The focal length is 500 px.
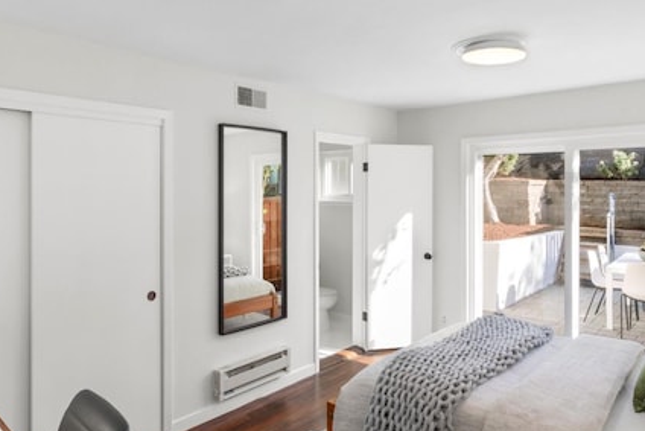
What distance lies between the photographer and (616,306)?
425 cm

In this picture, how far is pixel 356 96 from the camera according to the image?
4.50 m

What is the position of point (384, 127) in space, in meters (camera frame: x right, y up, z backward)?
(0.61, 0.88, -5.18)

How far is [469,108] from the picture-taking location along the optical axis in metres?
4.88

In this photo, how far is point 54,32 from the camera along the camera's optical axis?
2636mm

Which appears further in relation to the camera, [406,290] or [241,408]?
[406,290]

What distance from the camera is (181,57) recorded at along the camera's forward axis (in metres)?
3.11

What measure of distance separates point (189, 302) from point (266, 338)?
32.9 inches

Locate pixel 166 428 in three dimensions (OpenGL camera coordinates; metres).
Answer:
(-1.01, -1.38, -3.14)

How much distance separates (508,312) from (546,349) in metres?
1.94

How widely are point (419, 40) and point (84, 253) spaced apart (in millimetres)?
2253

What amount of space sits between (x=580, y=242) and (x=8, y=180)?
429 cm

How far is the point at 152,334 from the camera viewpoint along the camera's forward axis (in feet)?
10.2

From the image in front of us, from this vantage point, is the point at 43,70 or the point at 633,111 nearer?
the point at 43,70

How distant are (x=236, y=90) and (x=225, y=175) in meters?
0.62

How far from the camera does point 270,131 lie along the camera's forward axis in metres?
3.84

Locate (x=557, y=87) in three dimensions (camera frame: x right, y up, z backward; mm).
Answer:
(1866, 1015, -4226)

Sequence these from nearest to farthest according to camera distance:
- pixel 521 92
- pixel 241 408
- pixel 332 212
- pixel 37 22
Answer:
pixel 37 22 < pixel 241 408 < pixel 521 92 < pixel 332 212

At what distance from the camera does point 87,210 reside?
9.19ft

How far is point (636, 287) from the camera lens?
161 inches

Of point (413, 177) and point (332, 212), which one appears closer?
point (413, 177)

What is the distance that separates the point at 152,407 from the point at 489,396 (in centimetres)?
206

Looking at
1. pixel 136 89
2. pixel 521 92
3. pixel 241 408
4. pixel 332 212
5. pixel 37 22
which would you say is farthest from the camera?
pixel 332 212
